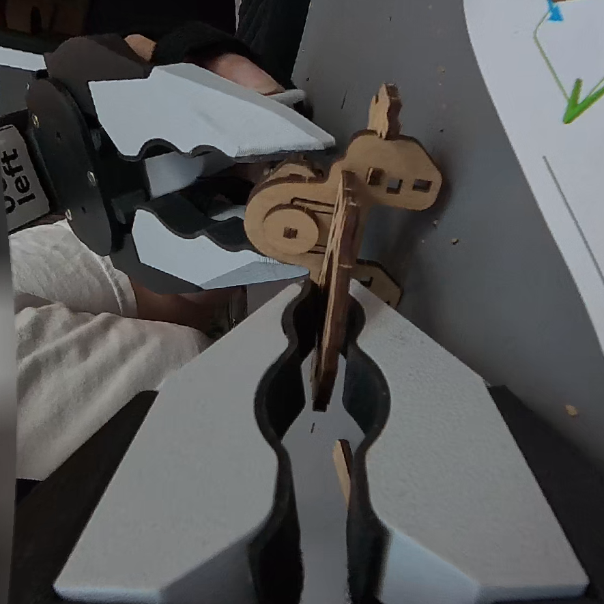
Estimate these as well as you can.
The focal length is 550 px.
**Question:** How far from the surface at (274, 243) is the surface at (570, 217)? Tell me briefly.
**Answer:** My estimate is 7.4 centimeters.

**Question:** Which of the two, the surface at (545, 112) or the surface at (153, 127), is further from the camera? Tell me briefly.
**Answer:** Farther: the surface at (153, 127)

**Question:** Which is nearer to us in this shot, the surface at (274, 243) or the surface at (122, 581)? Tell me briefly.
**Answer:** Should be the surface at (122, 581).

